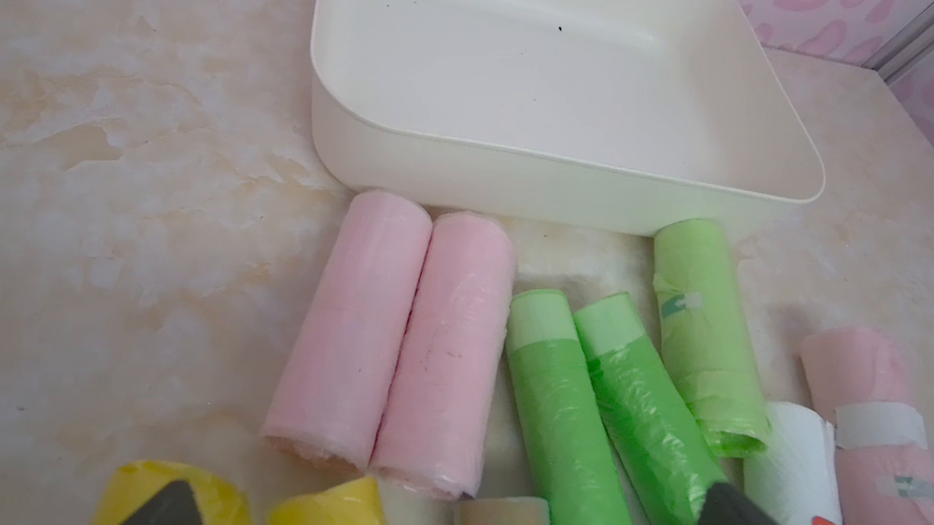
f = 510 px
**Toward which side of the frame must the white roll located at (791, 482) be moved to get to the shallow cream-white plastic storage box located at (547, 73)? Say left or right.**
Left.

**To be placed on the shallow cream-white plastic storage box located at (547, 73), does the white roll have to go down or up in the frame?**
Up.

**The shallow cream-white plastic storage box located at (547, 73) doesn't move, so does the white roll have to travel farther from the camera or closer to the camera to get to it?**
Farther.

